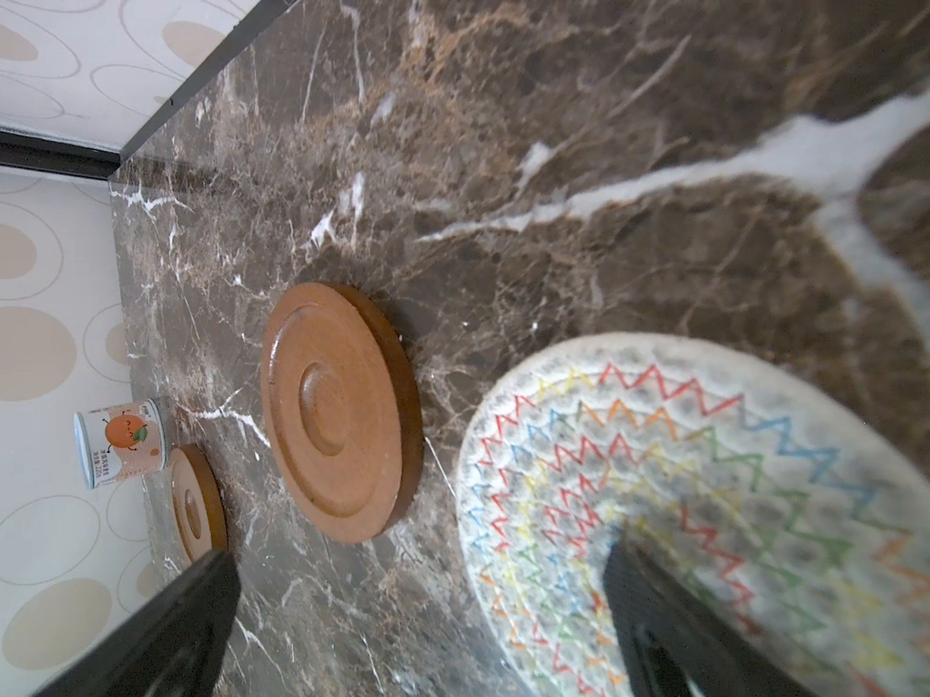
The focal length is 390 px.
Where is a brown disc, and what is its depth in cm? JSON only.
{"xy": [339, 398], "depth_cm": 16.9}
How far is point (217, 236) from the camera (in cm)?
25.9
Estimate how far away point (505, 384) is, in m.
0.114
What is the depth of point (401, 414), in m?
0.139
